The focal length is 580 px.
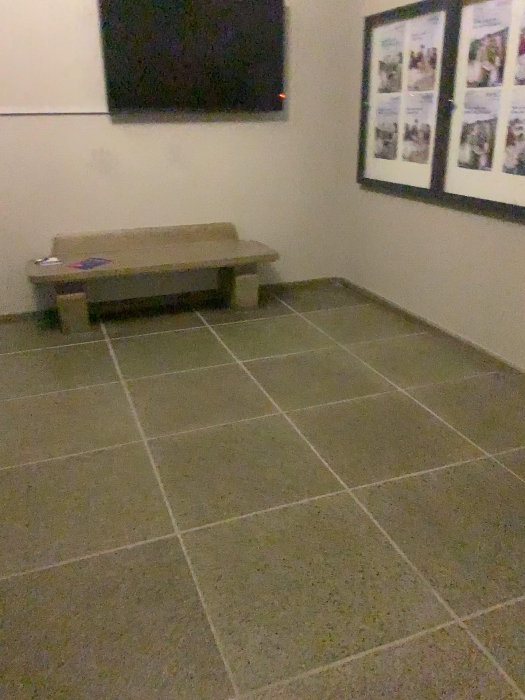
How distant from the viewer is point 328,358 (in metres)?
3.58

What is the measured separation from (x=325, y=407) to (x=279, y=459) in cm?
53

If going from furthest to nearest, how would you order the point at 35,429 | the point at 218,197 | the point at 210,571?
the point at 218,197 → the point at 35,429 → the point at 210,571

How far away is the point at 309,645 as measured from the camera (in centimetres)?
165

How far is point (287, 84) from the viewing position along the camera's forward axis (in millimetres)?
4328

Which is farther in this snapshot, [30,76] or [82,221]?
[82,221]

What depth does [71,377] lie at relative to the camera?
11.0 feet

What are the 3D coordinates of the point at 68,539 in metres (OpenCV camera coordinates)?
(-0.69, 0.70, 2.07)

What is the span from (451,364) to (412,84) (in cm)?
182

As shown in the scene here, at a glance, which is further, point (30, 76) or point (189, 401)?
point (30, 76)

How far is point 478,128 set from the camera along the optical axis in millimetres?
3236

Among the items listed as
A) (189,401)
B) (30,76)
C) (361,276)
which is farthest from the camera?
(361,276)

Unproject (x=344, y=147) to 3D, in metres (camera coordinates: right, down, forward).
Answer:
(0.66, -1.55, 4.62)

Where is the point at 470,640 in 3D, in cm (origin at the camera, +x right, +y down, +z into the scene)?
(60, 85, 166)

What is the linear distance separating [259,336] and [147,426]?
1335 mm

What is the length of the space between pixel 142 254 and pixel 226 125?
45.5 inches

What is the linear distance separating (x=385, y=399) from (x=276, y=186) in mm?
2229

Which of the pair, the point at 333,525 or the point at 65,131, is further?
the point at 65,131

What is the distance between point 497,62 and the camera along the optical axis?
304 cm

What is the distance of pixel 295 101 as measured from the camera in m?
4.39

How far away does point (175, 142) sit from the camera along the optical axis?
4.20 meters

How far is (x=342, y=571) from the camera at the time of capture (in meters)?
1.91

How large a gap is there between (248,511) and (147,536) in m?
0.39
